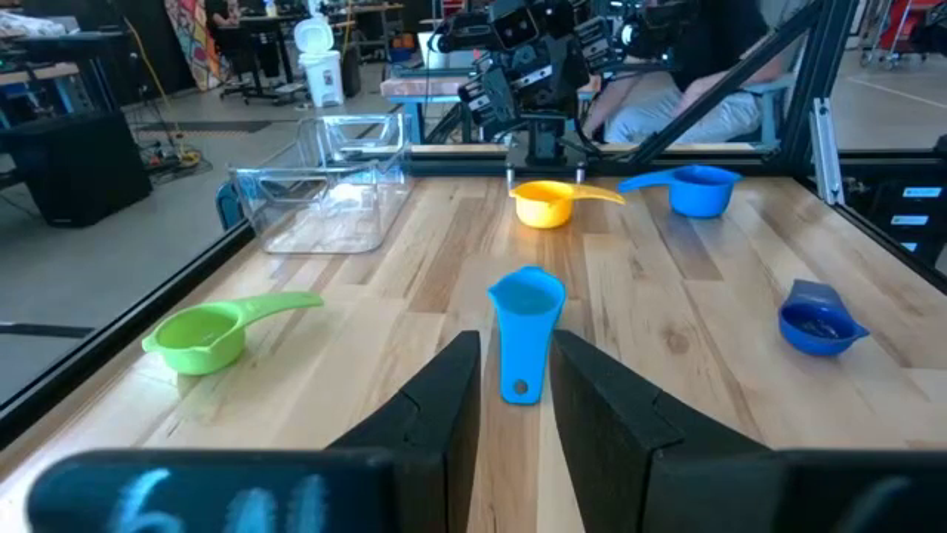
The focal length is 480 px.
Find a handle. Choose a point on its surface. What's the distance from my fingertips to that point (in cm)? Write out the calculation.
Where the fingertips would meet: pixel (521, 354), depth ≈ 11.0 cm
Handle: pixel (261, 305), depth ≈ 40.8 cm
Ahead = object depth - fingertip depth = 40.8 - 11.0 = 29.8 cm
Right of the fingertips ≈ -19.4 cm
Down from the fingertips ≈ 1.1 cm
Total distance = √(ahead² + right² + down²) = √(29.8² + (-19.4)² + 1.1²) = 35.6 cm
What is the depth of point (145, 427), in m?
0.339
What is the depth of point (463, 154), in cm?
80.9
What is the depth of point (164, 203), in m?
3.201
